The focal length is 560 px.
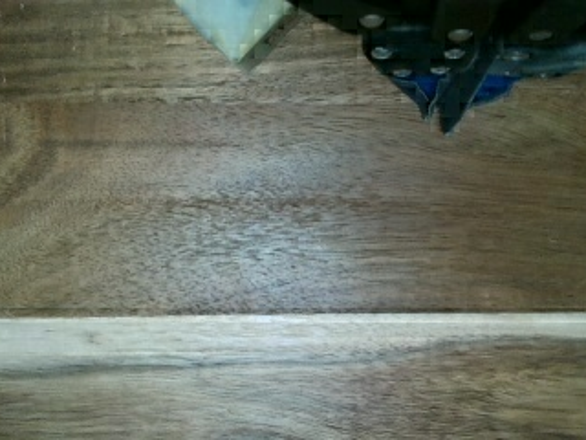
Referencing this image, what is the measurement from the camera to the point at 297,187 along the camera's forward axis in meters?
0.193

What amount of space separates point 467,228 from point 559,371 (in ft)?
0.208

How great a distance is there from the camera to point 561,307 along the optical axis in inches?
7.74

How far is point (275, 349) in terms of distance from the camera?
0.662 feet

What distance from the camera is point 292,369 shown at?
0.203 m

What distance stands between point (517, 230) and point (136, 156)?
13.3cm

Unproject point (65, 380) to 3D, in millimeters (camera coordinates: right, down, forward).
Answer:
(-80, 56, 206)

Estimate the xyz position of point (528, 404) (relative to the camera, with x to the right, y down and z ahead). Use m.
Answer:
(0.086, 0.067, 0.202)

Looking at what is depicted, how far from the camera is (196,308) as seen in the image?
201 millimetres

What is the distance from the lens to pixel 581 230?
19.3 centimetres

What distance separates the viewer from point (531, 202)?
0.191m

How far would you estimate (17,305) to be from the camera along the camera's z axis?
202 mm

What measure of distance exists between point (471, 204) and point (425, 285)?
0.106 feet

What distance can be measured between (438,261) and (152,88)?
113 millimetres

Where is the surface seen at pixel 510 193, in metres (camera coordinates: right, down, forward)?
(0.075, -0.009, 0.191)

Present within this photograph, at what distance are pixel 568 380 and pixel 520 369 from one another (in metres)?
0.018

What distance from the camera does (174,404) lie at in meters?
0.206

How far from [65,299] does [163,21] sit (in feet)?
0.329
